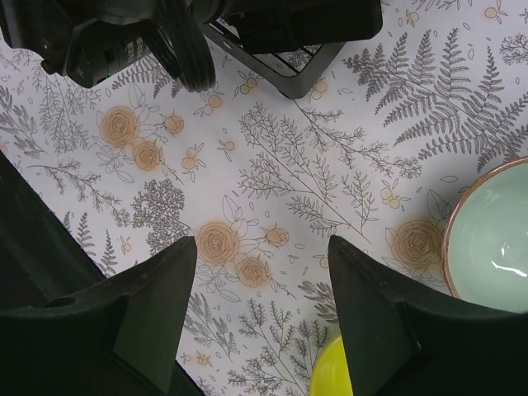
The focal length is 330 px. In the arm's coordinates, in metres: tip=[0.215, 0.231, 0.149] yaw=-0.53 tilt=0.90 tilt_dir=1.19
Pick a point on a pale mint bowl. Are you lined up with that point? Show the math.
Pale mint bowl: pixel (484, 247)
Where the gripper would land if it went straight down: (292, 226)
Offset right in the image ≈ 0.146 m
Offset up in the image ≈ -0.014 m
Image right, in the arm's axes = (cos(yaw), sin(yaw)) = (cos(-0.53), sin(-0.53)) = (0.863, -0.506)
Image up, in the arm's axes = (-sin(yaw), cos(yaw)) = (0.506, 0.863)
Move = offset right × image right + offset up × image up = 0.146 × (0.863, -0.506) + (-0.014) × (0.506, 0.863) = (0.119, -0.086) m
New position = tip + move = (0.215, 0.231) + (0.119, -0.086) = (0.334, 0.145) m
Distance to move = √(0.119² + (-0.086)²) = 0.147 m
Lined up (within 0.02 m)? 0.147 ≥ 0.02, so no
